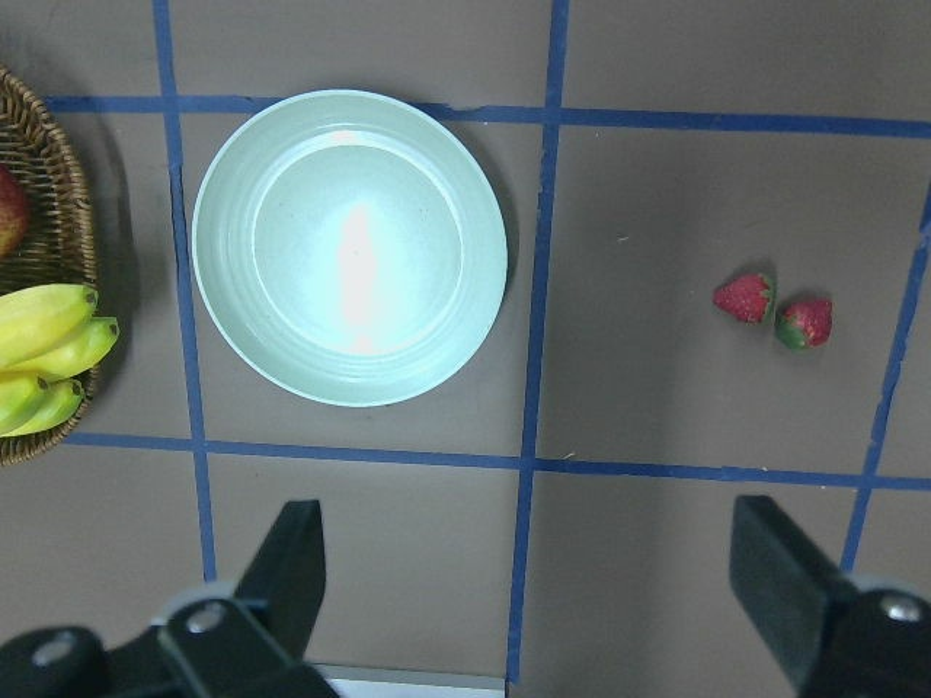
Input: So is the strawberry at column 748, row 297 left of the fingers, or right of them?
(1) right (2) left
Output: 1
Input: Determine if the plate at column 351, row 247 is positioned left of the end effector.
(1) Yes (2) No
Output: 1
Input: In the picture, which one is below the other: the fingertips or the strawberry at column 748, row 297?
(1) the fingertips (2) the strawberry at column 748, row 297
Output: 1
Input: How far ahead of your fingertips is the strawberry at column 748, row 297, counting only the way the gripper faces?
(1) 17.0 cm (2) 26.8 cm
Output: 2
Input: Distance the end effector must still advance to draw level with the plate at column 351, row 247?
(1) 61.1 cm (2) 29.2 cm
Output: 2
